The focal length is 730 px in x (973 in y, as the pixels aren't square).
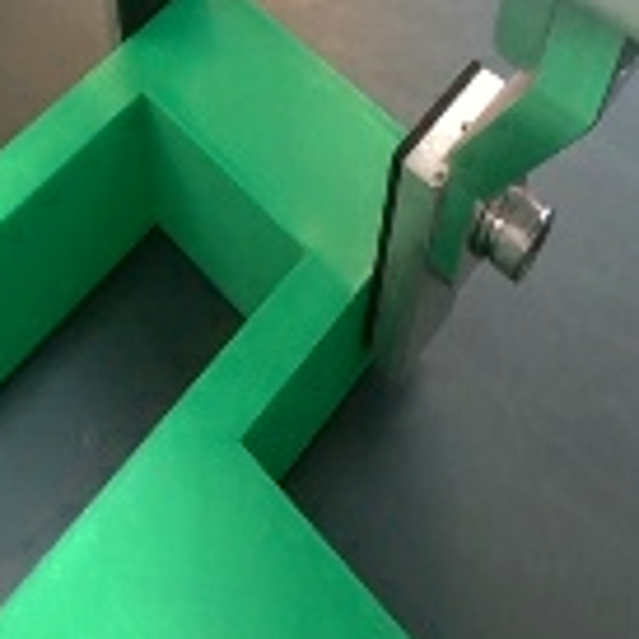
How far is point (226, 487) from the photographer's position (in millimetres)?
115

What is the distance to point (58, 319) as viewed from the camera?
0.151 metres

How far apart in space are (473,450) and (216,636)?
0.212 ft

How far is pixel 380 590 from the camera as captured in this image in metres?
0.135

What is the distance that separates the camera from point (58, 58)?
0.179 m

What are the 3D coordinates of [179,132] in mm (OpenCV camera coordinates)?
(-29, -29, 149)

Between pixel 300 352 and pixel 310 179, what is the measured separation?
0.029m

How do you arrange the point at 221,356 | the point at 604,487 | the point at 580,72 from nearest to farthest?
1. the point at 580,72
2. the point at 221,356
3. the point at 604,487

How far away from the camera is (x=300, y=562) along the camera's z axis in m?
0.111

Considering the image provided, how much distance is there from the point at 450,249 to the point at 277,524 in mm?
45

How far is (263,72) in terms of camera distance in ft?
0.511

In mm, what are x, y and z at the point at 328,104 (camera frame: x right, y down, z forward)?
(2, -33, 154)

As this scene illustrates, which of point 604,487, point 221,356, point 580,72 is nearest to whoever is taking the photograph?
point 580,72

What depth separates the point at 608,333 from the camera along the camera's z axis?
162 mm

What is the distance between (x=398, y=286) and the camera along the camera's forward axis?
5.27 inches

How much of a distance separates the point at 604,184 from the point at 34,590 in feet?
0.466

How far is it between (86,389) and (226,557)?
0.051 meters

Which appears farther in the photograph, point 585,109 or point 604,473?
point 604,473

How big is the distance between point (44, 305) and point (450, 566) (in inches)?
3.63

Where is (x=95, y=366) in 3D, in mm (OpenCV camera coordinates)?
(-46, 7, 146)

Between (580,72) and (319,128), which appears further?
(319,128)

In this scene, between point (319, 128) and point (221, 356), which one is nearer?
point (221, 356)

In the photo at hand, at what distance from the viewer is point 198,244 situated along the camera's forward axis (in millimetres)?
157
